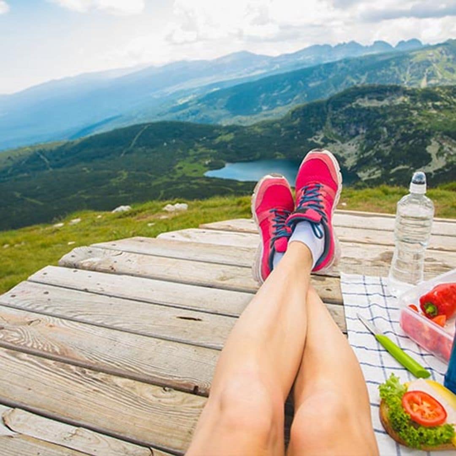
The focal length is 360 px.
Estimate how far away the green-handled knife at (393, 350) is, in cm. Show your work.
Opposite edges: (356, 315), (430, 376)
Real size across the view: about 12.7 cm
Apparent size = sqrt((430 - 356)^2 + (376 - 315)^2) = 96 px
Distance = focal length * real size / apparent size = 360 * 12.7 / 96 = 47.6 cm
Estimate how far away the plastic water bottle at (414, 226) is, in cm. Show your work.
Opposite edges: (418, 170), (402, 293)
Real size across the view: about 24.7 cm
Apparent size = sqrt((418 - 402)^2 + (293 - 170)^2) = 124 px
Distance = focal length * real size / apparent size = 360 * 24.7 / 124 = 71.7 cm
